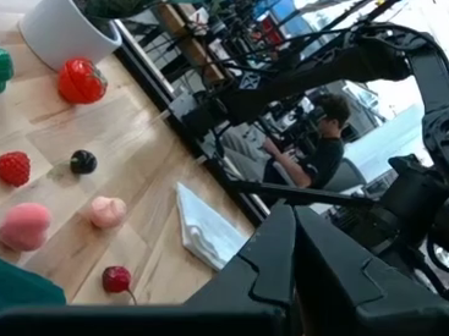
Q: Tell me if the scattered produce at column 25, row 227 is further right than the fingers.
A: no
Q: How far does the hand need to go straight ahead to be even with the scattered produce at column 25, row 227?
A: Looks like 14.1 centimetres.
